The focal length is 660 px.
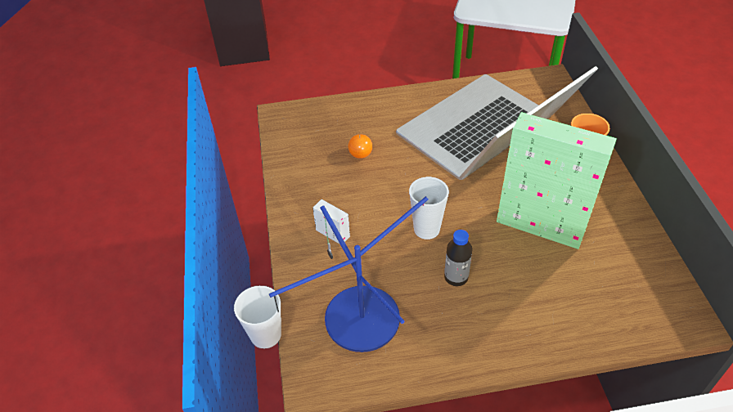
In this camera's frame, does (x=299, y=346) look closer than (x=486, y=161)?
Yes

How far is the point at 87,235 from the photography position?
2441 mm

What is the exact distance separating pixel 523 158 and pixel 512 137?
5.7cm

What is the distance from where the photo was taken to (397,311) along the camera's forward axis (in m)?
1.360

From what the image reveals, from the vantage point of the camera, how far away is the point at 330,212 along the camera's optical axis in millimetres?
1455

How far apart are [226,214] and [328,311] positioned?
0.646 m

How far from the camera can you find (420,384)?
126.5cm

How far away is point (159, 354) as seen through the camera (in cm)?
210.0

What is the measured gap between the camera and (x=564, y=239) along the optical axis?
1.465m

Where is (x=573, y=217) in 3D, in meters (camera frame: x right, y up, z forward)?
(0.441, -0.025, 1.405)

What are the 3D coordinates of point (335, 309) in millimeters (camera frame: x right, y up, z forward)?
(-65, -215, 1367)

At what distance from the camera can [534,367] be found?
1280mm

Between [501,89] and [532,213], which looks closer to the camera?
[532,213]

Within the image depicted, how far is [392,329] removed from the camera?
52.43 inches

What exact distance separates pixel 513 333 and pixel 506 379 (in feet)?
0.345

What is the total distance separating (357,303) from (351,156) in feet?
1.495

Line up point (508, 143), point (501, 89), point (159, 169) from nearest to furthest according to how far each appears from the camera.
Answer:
point (508, 143)
point (501, 89)
point (159, 169)
